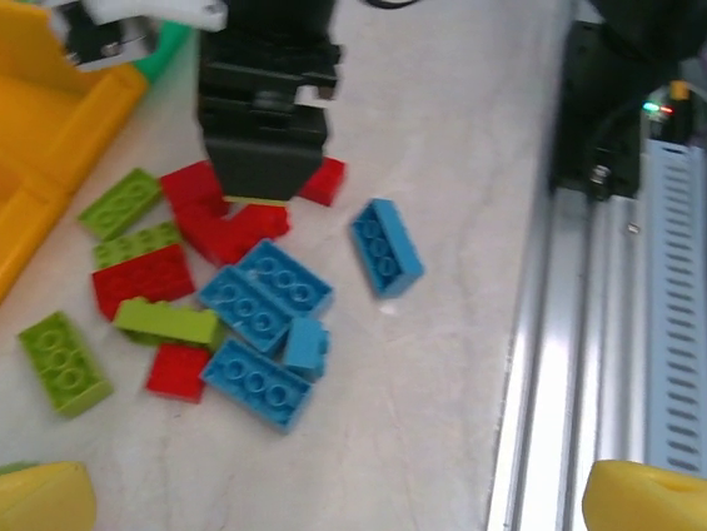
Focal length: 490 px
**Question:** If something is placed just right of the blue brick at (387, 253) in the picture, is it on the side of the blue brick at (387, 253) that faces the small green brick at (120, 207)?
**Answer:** no

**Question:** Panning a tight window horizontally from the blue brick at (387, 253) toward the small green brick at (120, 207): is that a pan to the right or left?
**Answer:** left

